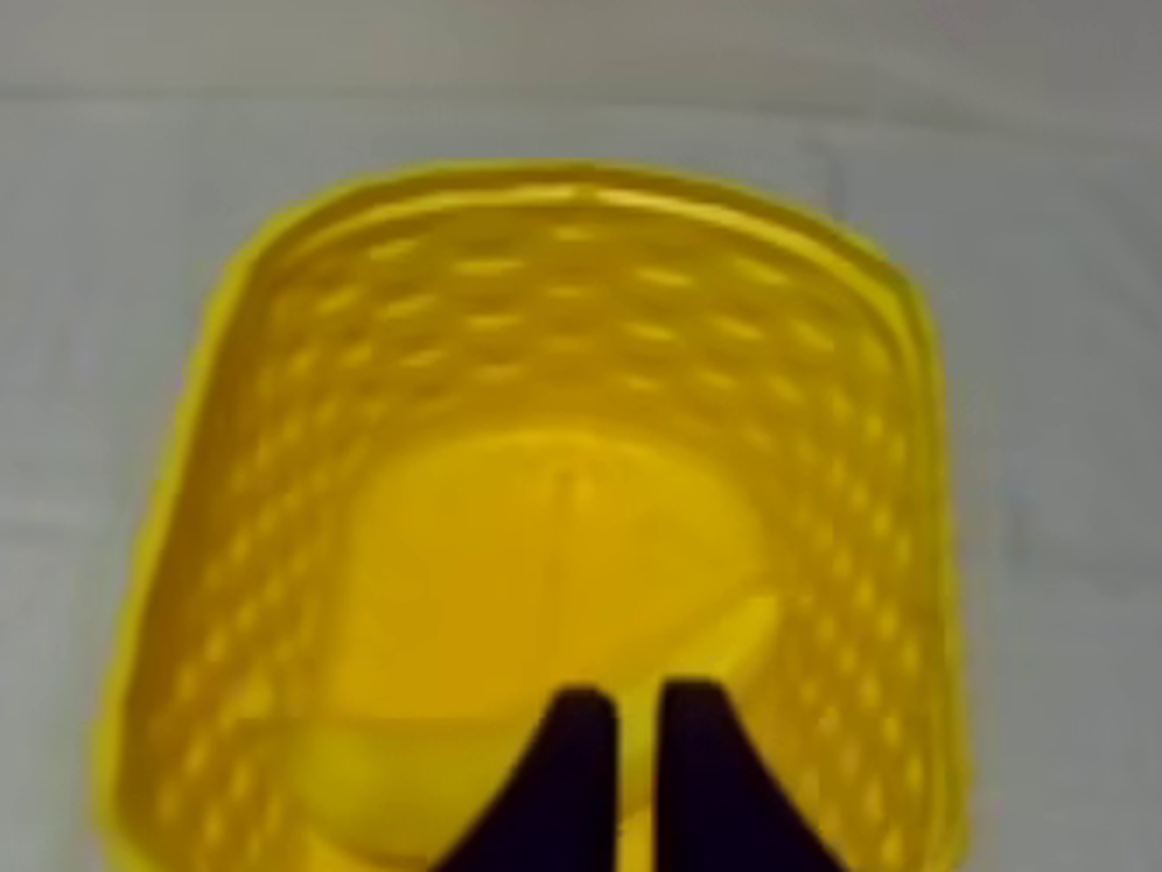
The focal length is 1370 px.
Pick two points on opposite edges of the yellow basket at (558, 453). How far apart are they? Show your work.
Real size ≈ 17.9 cm
Edges: (152, 515), (958, 661)
Size in the image = √((958 − 152)² + (661 − 515)²) = 819 px
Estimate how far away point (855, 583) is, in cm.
35.5
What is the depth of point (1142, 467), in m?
0.452
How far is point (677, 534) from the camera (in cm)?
41.3
